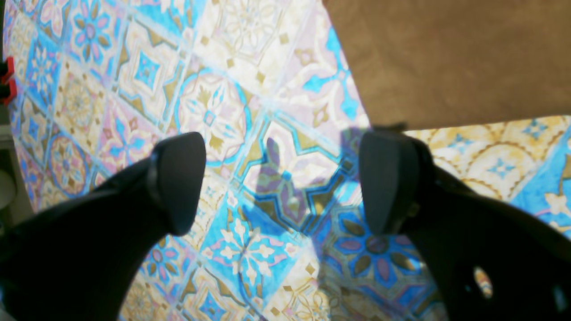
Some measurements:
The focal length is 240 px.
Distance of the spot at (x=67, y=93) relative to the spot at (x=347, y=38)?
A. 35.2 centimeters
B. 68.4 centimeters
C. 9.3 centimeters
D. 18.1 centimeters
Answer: A. 35.2 centimeters
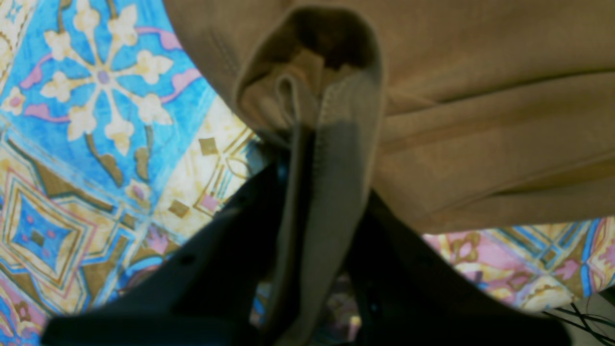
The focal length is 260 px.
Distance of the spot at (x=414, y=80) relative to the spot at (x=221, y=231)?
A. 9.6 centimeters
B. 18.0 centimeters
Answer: A. 9.6 centimeters
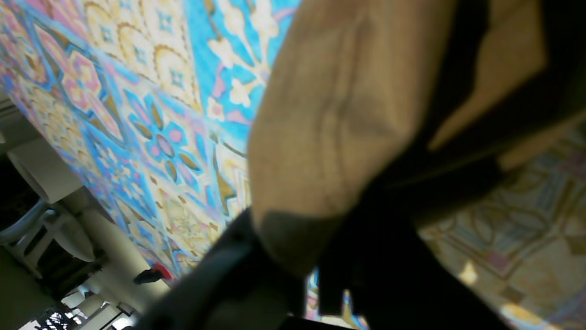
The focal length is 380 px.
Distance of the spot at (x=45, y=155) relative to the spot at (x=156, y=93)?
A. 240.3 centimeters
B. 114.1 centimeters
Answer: A. 240.3 centimeters
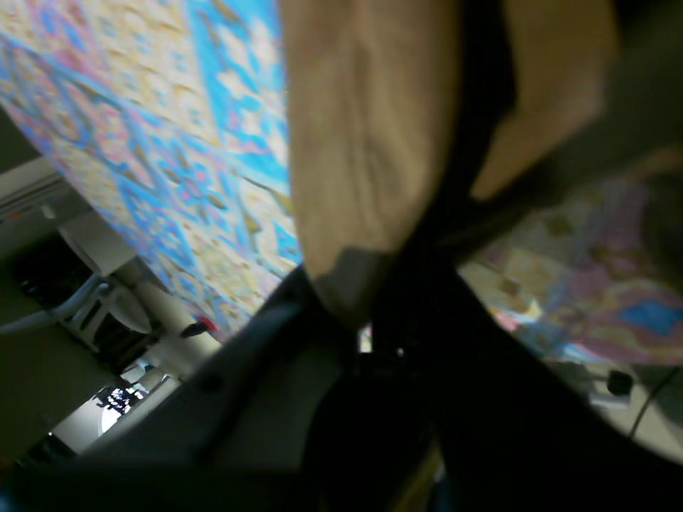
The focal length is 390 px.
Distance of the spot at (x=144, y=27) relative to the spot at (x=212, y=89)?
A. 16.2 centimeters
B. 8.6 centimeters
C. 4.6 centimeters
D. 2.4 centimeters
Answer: C. 4.6 centimeters
